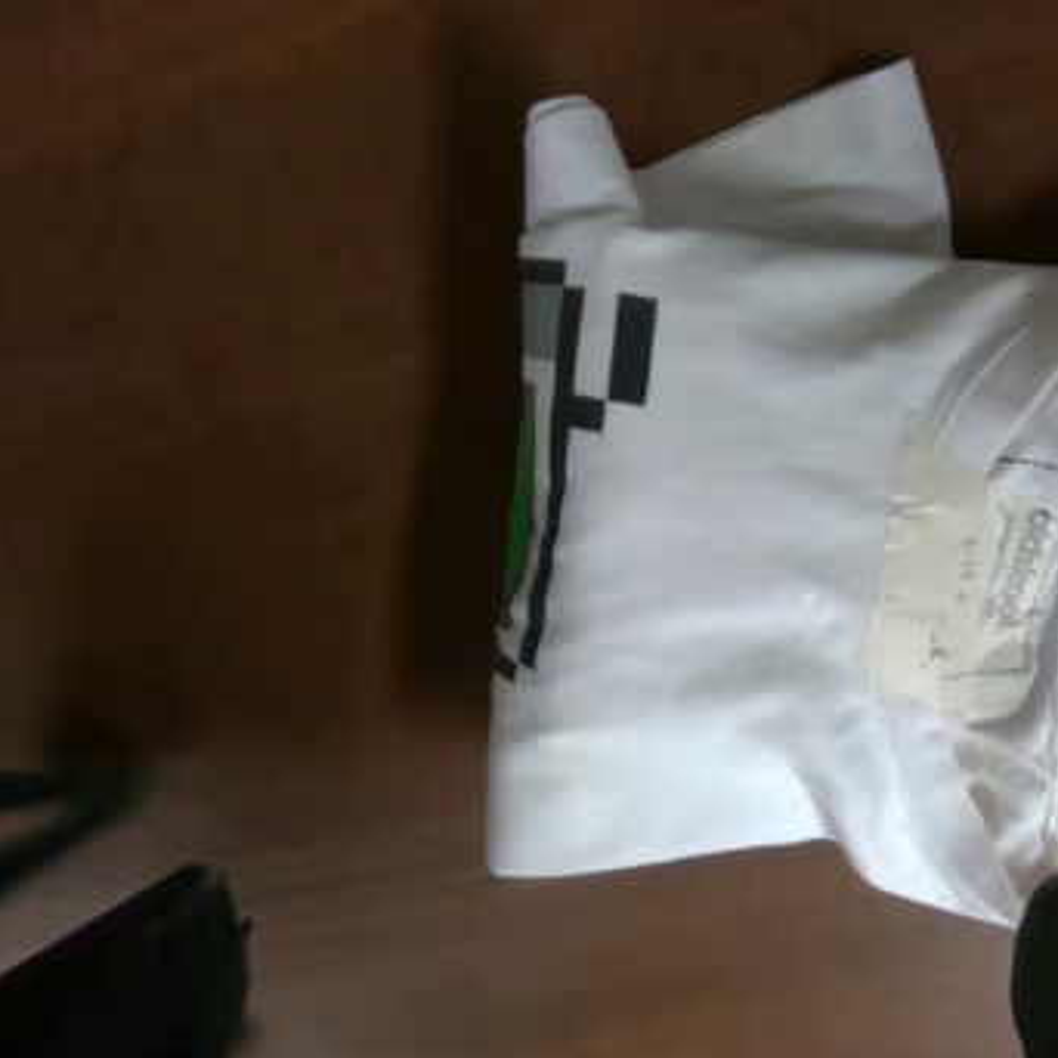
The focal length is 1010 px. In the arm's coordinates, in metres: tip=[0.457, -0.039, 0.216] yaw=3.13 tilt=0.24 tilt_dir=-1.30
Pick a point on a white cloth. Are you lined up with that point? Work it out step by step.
White cloth: pixel (873, 589)
Where the gripper would land: (679, 554)
Gap right in the image ≈ 0.052 m
Gap up in the image ≈ -0.010 m
Image right, in the arm's axes = (cos(yaw), sin(yaw)) = (cos(3.13), sin(3.13)) = (-1.000, 0.012)
Image up, in the arm's axes = (-sin(yaw), cos(yaw)) = (-0.012, -1.000)
Move = gap right × image right + gap up × image up = 0.052 × (-1.000, 0.012) + (-0.010) × (-0.012, -1.000) = (-0.052, 0.011) m
Target = tip + move = (0.457, -0.039) + (-0.052, 0.011) = (0.405, -0.028) m
Length of the move = √((-0.052)² + 0.011²) = 0.053 m
Lined up (within 0.02 m)? 0.053 ≥ 0.02, so no
